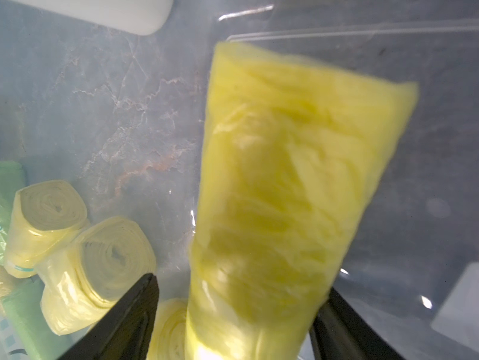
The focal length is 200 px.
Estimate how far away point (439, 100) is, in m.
0.065
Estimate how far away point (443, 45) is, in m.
0.062
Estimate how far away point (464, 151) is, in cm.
6.5
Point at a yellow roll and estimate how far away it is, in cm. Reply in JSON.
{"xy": [50, 211], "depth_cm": 18.1}
